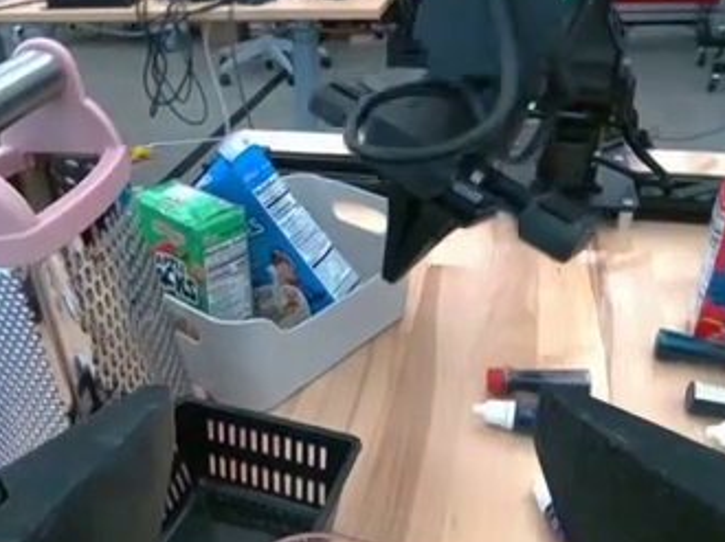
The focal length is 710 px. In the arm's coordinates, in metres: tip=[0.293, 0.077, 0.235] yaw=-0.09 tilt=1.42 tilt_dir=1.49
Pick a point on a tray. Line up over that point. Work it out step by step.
Tray: pixel (262, 466)
Where the gripper would land: below the image
Error right in the image ≈ -0.041 m
Error up in the image ≈ 0.222 m
Image right, in the arm's axes = (cos(yaw), sin(yaw)) = (cos(-0.09), sin(-0.09)) = (0.996, -0.090)
Image up, in the arm's axes = (-sin(yaw), cos(yaw)) = (0.090, 0.996)
Move = error right × image right + error up × image up = -0.041 × (0.996, -0.090) + 0.222 × (0.090, 0.996) = (-0.021, 0.225) m
Goal = tip + move = (0.293, 0.077) + (-0.021, 0.225) = (0.272, 0.302) m
Length of the move = √((-0.021)² + 0.225²) = 0.226 m
Lined up to begin with (within 0.02 m)? 0.226 ≥ 0.02, so no
